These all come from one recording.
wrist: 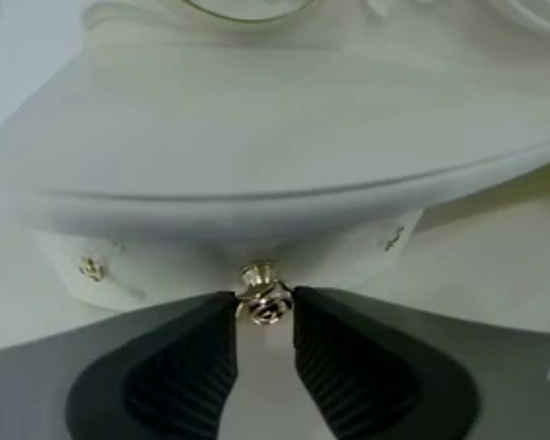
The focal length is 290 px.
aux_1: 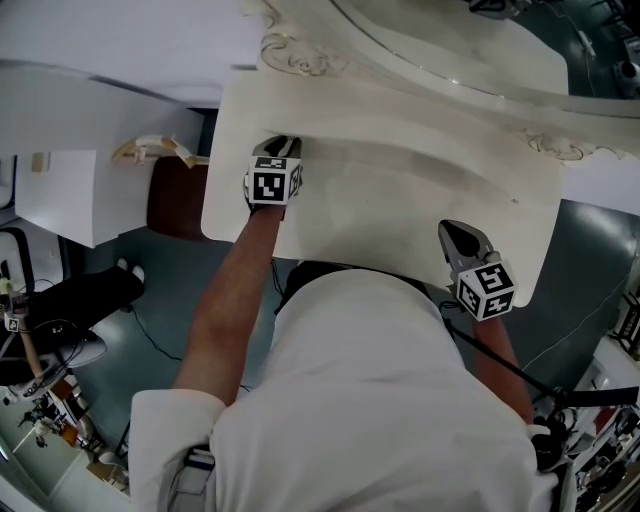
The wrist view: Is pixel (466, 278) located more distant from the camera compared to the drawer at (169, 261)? Yes
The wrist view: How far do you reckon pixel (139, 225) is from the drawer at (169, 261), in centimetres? 4.5
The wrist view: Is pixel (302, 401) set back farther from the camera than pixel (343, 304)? Yes
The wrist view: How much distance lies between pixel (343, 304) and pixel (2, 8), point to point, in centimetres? 28.7
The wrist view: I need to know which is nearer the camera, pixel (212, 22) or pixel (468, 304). pixel (212, 22)
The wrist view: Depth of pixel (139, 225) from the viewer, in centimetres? 8.2
